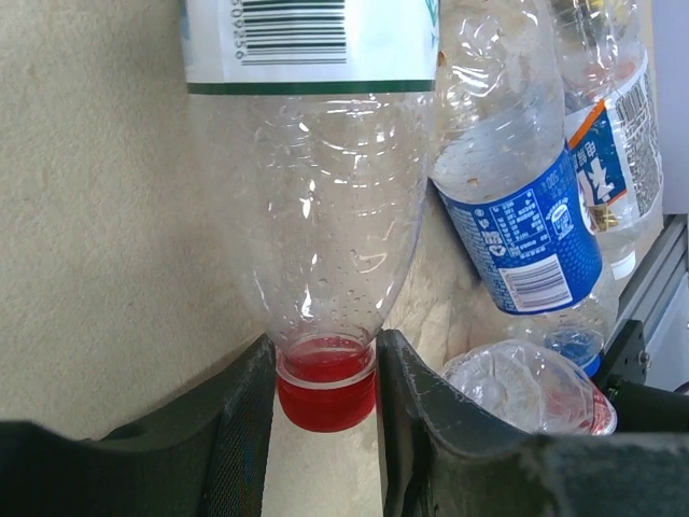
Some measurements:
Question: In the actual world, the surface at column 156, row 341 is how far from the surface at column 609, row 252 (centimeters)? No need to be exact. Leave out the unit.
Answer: 23

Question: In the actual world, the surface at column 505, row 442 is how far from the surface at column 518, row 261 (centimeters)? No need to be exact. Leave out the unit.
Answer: 15

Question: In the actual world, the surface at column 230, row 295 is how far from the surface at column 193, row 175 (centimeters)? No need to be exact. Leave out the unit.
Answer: 4

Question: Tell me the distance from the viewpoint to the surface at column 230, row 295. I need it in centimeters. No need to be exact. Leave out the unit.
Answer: 15

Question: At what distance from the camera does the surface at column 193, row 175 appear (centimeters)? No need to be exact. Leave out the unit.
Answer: 14

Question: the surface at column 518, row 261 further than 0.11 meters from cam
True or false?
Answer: true

